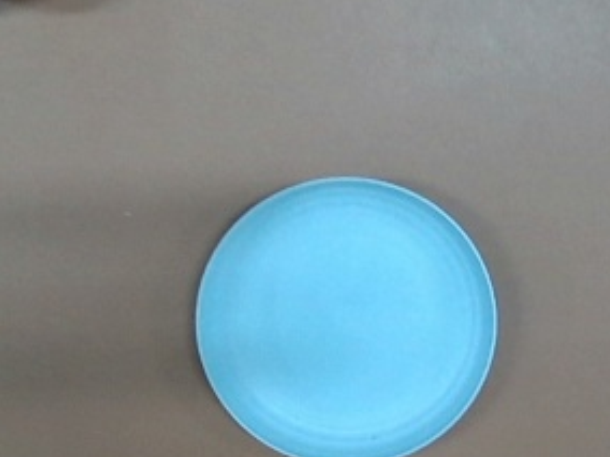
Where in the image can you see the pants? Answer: I can't see the pants here.
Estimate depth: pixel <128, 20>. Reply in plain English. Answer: That's 21.8 in.
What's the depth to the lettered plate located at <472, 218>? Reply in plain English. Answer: I can't answer that: there isn't a lettered plate in the photo.
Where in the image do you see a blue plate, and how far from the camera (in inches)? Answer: <345, 324>, 22.4 in
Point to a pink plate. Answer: I can't tell, because I don't see any pink plate.
